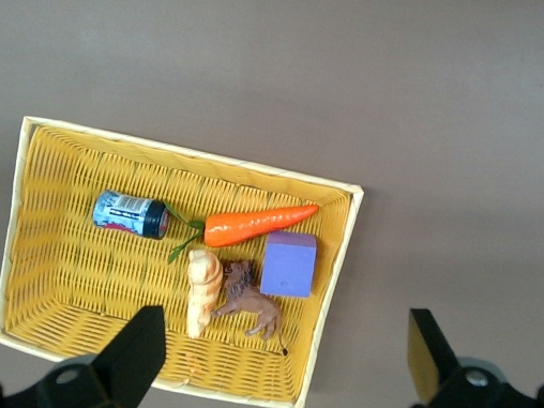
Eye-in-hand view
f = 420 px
Operator: If the wrist camera were rolled a full turn about its viewing axis before the shot, which side of the carrot would the small black cylinder located at column 132, row 214 appear on, right or left?
Robot: Left.
Operator: To tow the small black cylinder located at column 132, row 214 toward the nearer side edge of the picture, do you pull it right?
Robot: No.
